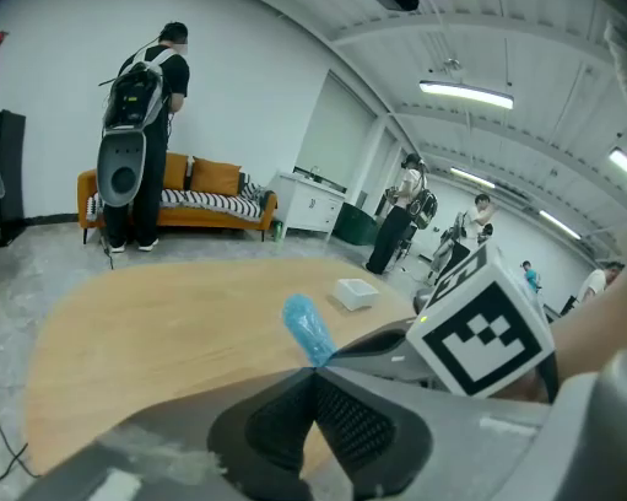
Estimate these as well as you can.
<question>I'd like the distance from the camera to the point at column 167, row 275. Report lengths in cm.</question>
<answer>34</answer>
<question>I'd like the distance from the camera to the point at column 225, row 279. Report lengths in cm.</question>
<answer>41</answer>
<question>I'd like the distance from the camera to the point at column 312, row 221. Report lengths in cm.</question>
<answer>257</answer>
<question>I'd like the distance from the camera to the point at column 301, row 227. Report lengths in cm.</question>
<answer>249</answer>
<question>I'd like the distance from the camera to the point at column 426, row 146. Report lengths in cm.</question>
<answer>392</answer>
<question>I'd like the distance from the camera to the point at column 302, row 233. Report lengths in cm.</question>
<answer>285</answer>
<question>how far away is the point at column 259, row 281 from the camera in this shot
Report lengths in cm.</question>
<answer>45</answer>
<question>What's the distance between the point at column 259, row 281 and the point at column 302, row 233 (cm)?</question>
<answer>242</answer>
